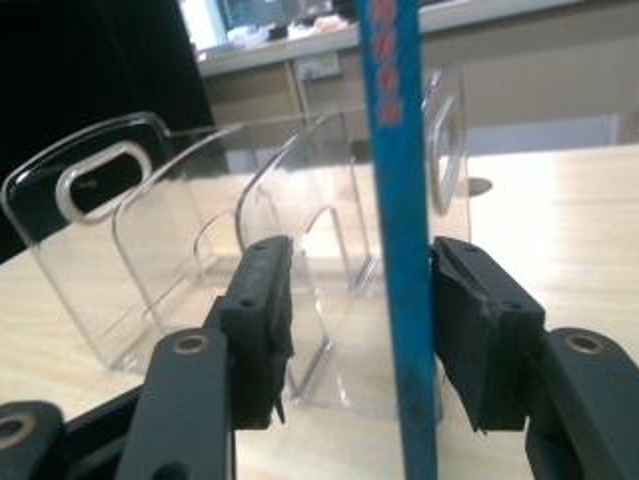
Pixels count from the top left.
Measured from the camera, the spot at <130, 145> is 0.312m away.
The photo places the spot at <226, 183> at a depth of 0.303m.
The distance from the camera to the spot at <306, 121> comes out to 0.296m.
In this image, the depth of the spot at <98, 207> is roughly 0.298m.
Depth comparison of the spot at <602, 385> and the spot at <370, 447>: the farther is the spot at <370, 447>.
